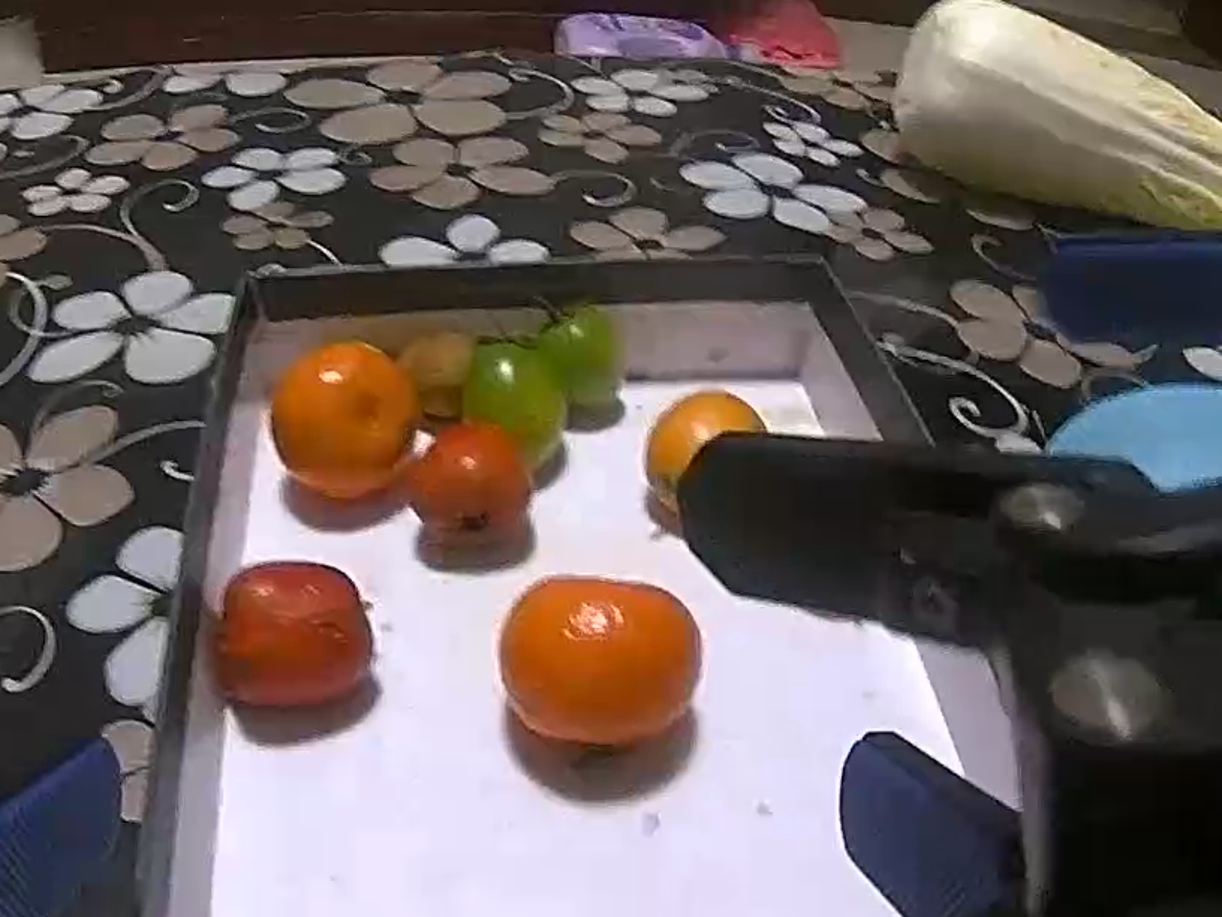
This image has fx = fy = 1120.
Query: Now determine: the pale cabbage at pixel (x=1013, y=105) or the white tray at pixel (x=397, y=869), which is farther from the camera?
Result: the pale cabbage
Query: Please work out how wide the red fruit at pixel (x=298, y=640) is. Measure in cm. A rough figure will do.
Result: 3cm
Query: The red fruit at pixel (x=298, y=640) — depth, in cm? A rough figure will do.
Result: 23cm
